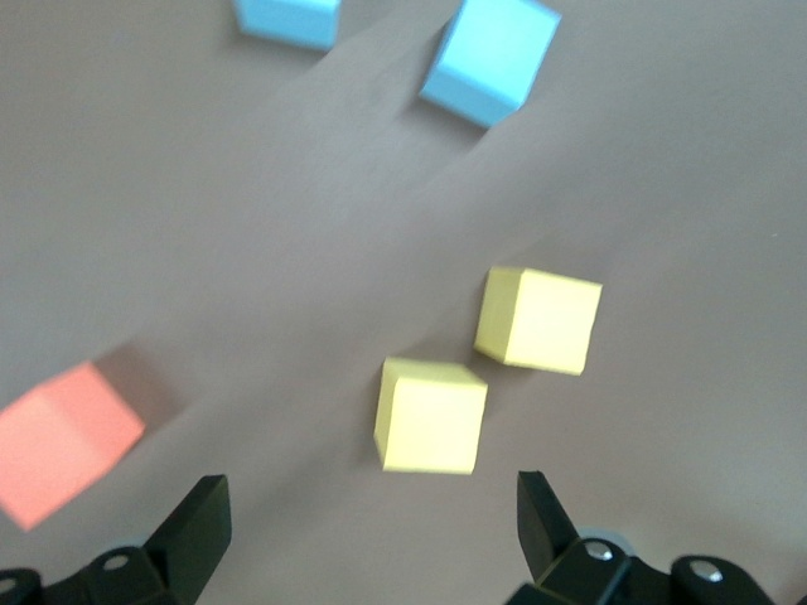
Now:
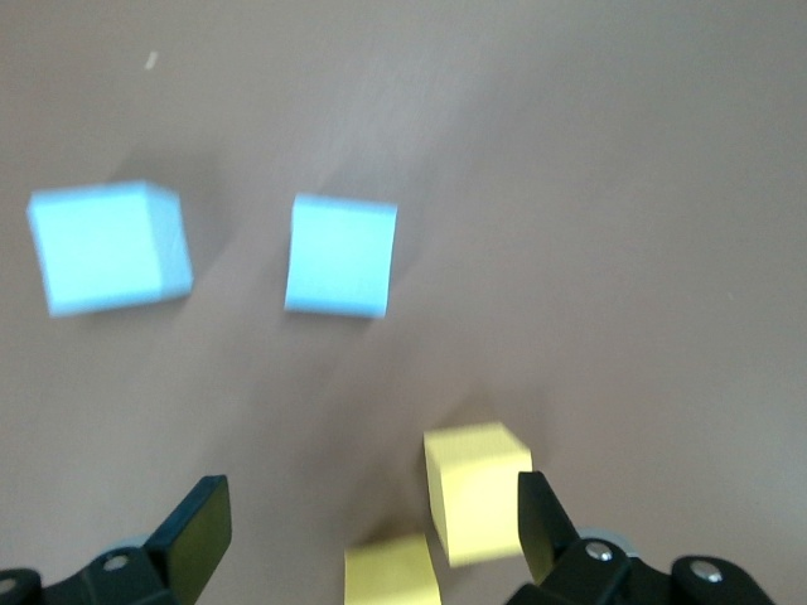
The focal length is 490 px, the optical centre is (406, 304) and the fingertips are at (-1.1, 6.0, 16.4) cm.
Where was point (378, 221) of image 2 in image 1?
[540, 23]
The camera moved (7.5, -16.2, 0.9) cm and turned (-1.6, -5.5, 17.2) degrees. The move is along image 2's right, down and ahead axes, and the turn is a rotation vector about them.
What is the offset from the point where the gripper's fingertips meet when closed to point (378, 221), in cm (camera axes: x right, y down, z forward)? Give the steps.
Same point in image 1: (540, 23)
Lens distortion: small
With the camera's turn undone = (540, 23) rotated by (1.6, 5.5, -17.2) degrees = (498, -38)
Disparity in y = -38 - 221 = -259 px
Pixels from centre = -38 - 304 = -342 px
Depth = (focal length * move down - pixels from centre * move ahead) / disparity = (490 * (-16.2) - (-342) * 0.9) / (-259) = (-7938 - (-307.8)) / (-259) = -7630.2 / (-259) = 29.5 cm
Right of the camera = (x - centre x) * depth / focal length = (378 - 406) * 29.5 / 490 = -1.7 cm
Down from the camera = (y - centre y) * depth / focal length = (221 - 304) * 29.5 / 490 = -5.0 cm
Offset = (right, down, depth) - fingertips = (-1.7, -5.0, 29.5) - (-1.1, 6.0, 16.4) = (-0.6, -11.0, 13.1) cm
Is that point where the fingertips would close? no
